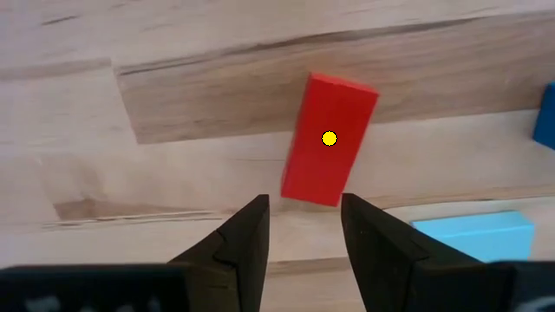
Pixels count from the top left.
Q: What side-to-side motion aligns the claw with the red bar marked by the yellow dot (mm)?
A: right 11
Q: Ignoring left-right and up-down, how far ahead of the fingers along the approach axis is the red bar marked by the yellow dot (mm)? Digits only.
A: 32
